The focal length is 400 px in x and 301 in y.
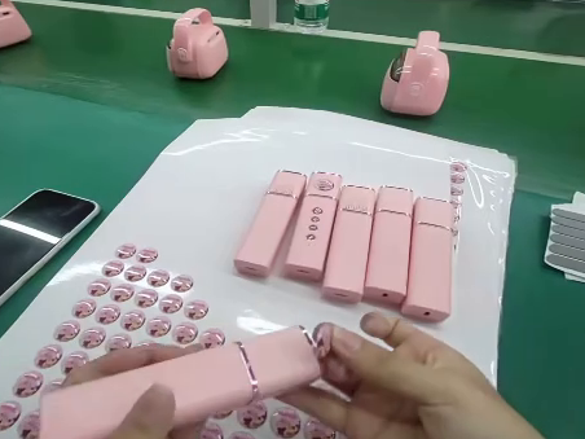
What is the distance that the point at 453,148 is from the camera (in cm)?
44.1

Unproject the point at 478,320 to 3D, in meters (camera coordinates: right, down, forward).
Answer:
(0.133, 0.088, 0.336)

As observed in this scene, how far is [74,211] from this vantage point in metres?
0.381

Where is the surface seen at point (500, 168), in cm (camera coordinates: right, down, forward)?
(21.5, -7.4, 42.8)

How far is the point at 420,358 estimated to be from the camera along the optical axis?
0.777ft

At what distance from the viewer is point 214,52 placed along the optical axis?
529 mm

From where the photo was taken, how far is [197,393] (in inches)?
7.28

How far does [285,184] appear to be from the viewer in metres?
0.370

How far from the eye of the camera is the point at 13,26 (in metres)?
0.600

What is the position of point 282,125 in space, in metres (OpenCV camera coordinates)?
(-0.011, -0.145, 0.449)

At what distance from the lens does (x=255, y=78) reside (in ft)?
2.068

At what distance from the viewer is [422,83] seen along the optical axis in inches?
17.24
